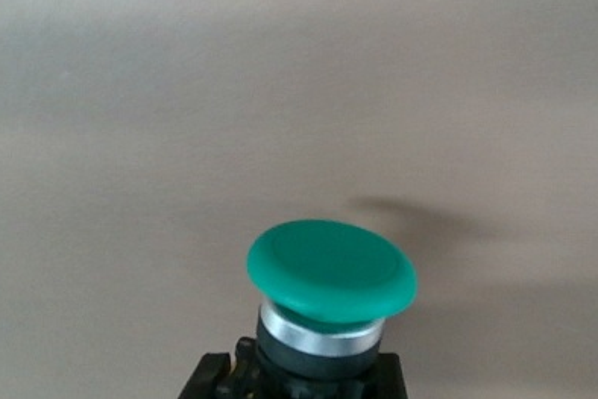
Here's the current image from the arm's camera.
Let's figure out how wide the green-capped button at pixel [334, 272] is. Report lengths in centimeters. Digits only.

3.9

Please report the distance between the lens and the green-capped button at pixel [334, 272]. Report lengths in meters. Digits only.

0.135

